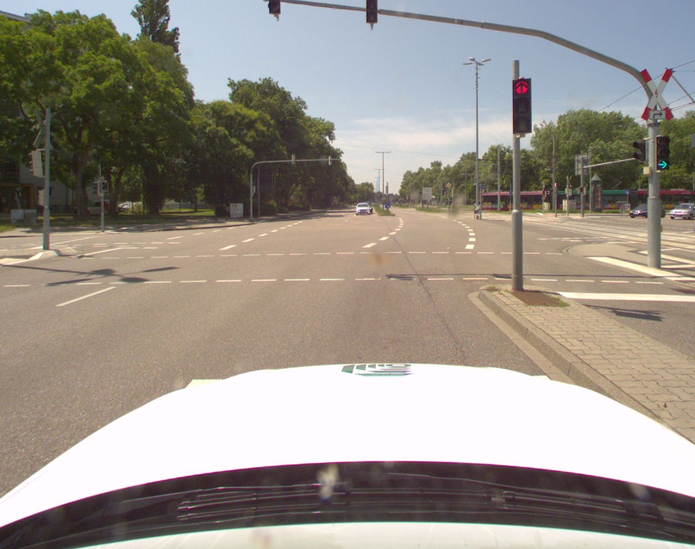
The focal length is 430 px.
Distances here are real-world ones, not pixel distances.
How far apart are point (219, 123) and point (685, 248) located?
3693 cm

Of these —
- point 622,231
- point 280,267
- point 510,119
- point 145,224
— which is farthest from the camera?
point 145,224

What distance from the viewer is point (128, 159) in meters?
38.1

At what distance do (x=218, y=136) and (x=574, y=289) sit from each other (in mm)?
36238

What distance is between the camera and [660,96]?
9.29m

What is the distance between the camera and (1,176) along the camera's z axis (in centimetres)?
5059

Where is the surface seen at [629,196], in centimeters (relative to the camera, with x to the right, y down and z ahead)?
(3848, -1040, 5517)

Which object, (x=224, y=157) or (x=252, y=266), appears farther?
(x=224, y=157)

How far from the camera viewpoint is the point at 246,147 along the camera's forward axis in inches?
1670

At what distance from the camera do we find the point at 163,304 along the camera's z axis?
22.3ft

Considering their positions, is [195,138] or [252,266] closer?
[252,266]

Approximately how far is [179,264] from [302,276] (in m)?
4.02

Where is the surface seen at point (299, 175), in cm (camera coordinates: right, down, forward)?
(-768, -1603, 6835)

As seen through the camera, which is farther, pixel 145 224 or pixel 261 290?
pixel 145 224

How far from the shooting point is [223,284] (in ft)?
27.4

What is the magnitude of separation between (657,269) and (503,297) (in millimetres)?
6234

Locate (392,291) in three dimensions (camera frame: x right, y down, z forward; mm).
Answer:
(766, 255, 7262)

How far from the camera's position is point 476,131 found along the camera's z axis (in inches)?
1438

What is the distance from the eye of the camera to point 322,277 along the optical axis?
8.67 meters

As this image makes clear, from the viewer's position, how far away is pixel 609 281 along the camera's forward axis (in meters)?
8.31

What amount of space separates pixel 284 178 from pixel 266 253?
53.7 meters

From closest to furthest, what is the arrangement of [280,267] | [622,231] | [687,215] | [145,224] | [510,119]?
[510,119]
[280,267]
[622,231]
[145,224]
[687,215]

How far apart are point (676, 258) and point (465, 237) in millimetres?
7709
